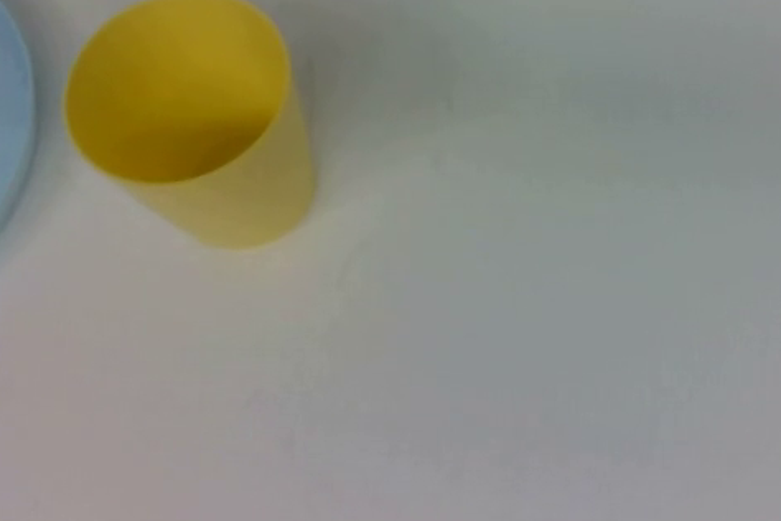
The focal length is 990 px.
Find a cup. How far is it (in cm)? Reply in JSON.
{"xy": [183, 109], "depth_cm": 39.4}
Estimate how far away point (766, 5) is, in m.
0.433
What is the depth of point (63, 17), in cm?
45.1
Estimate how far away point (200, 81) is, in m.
0.390
